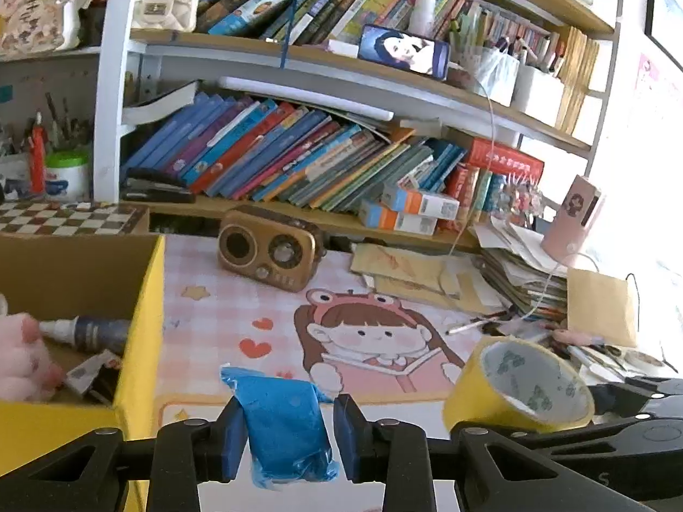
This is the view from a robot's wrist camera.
### If a tool sweeps the brown retro radio at pixel column 270, row 256 leftward in the camera image, does the brown retro radio at pixel column 270, row 256 get closer to the dark bottle at pixel column 97, row 334? Return JSON.
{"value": "yes"}

### Does the tape roll at pixel column 517, row 386 fail to be nearer the lens than the crumpled blue plastic packet at pixel column 287, row 423? Return JSON.
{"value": "yes"}

### If the image were mirrored left-to-right, which side would the crumpled blue plastic packet at pixel column 287, row 423 be on relative to the tape roll at pixel column 517, row 386, right or left? Return JSON.
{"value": "right"}

### If the camera had to dodge the pink plush toy at pixel column 7, row 353, which way should it dodge, right or left? Return JSON.
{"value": "right"}

### If the rule is 'grab the pink plush toy at pixel column 7, row 353 unless it is farther from the camera than the brown retro radio at pixel column 270, row 256', should the pink plush toy at pixel column 7, row 353 be grabbed? Return JSON.
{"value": "yes"}

### If a horizontal line swept up the image from its bottom edge, which would it touch first, the dark bottle at pixel column 97, row 334 or the crumpled blue plastic packet at pixel column 287, row 423? Return JSON.
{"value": "the crumpled blue plastic packet"}

